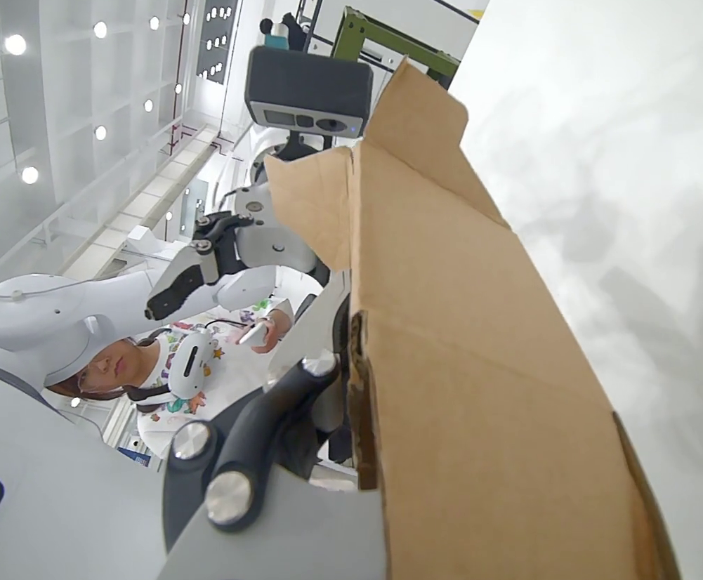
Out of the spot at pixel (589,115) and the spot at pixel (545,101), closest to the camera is the spot at pixel (589,115).
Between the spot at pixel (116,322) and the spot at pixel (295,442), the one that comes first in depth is the spot at pixel (295,442).
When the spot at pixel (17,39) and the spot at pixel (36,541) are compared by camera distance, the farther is the spot at pixel (17,39).
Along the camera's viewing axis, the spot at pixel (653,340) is 17.9 cm out.
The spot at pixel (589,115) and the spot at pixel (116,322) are 60.8 cm apart.
